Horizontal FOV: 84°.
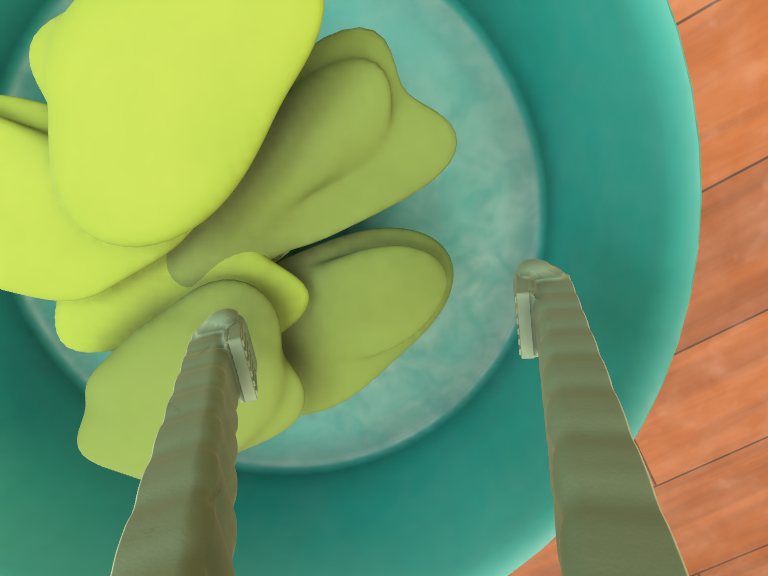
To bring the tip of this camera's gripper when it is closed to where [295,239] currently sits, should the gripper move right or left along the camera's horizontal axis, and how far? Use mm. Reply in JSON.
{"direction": "left", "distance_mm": 57}

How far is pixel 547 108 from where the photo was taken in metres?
0.320

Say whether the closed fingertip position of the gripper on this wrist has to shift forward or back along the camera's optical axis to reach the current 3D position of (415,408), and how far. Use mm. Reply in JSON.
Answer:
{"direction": "forward", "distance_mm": 204}

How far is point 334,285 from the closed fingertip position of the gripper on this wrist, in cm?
6.9

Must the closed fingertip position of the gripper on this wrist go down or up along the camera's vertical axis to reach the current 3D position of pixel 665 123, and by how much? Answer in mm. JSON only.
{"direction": "up", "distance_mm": 97}

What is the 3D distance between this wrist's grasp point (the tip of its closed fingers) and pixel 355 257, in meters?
0.070

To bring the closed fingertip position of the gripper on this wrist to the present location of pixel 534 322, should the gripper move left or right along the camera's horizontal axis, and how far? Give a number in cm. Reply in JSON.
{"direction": "right", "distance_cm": 6.8}

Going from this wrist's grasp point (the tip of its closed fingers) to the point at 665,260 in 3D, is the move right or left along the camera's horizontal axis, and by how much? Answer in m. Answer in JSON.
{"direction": "right", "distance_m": 0.151}

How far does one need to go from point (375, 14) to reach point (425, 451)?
388 millimetres

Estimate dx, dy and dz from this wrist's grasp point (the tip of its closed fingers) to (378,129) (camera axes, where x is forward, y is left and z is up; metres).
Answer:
(0.019, 0.002, 0.111)

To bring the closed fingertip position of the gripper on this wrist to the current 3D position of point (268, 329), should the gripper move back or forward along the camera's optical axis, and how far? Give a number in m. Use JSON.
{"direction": "forward", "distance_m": 0.036}

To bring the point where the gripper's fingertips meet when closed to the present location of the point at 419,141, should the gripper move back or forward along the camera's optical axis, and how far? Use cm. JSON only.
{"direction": "forward", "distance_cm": 3.0}

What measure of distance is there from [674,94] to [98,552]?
1.562 ft

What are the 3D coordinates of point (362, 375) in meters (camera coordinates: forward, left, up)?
(0.324, 0.016, -0.067)

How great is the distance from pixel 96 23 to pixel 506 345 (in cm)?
37.6

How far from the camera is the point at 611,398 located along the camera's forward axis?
0.349 ft

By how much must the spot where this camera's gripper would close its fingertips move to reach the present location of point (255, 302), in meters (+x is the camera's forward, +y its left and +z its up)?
(0.034, 0.079, 0.008)

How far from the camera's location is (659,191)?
0.736 ft

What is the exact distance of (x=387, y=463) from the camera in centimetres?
42.7

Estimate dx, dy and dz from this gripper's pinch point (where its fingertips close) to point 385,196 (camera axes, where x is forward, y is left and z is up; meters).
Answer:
(0.041, -0.002, 0.076)
